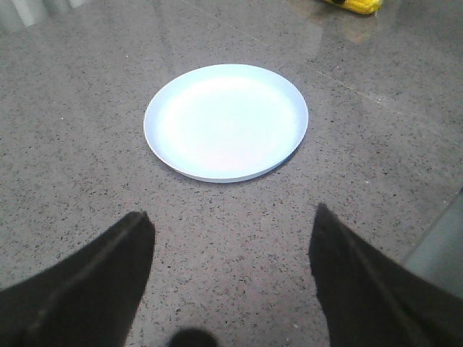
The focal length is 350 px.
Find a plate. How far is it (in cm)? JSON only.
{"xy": [224, 123], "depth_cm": 41.0}
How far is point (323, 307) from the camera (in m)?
0.106
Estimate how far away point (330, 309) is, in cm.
10.2
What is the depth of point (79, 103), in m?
0.458
